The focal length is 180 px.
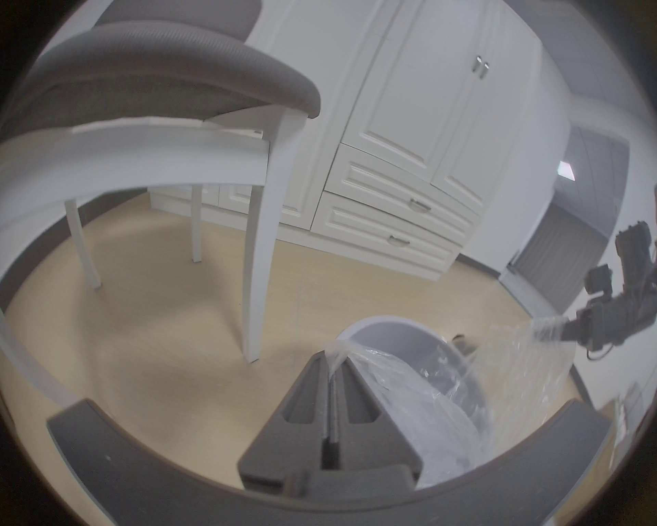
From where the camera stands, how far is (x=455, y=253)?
0.83 meters

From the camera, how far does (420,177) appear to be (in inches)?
24.05

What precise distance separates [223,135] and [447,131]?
0.80 m

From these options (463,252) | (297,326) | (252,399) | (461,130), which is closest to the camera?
(252,399)

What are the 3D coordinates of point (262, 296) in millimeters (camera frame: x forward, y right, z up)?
(231, -88, -45)

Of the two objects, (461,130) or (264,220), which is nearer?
(264,220)

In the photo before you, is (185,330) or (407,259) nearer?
(185,330)

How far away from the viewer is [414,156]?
1.858 feet

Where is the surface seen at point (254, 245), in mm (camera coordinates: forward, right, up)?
(175, -76, 19)

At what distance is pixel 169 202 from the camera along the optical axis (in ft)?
1.99

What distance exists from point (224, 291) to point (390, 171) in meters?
0.68

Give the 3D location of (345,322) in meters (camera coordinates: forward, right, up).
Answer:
(0.506, 0.053, -0.172)

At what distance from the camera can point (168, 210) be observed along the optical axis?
2.054 ft

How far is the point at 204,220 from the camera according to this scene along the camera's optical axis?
2.220 ft

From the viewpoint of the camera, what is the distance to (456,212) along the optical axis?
27.28 inches

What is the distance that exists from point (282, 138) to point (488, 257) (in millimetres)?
2321

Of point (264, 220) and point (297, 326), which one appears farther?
point (297, 326)

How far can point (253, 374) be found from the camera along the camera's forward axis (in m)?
0.30

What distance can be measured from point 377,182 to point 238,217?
577mm

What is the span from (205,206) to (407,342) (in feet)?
2.74

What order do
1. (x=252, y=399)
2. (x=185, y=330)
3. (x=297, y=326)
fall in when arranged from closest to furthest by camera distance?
(x=252, y=399), (x=185, y=330), (x=297, y=326)

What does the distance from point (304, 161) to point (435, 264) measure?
2.673 ft

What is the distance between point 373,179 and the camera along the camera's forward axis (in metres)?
0.61
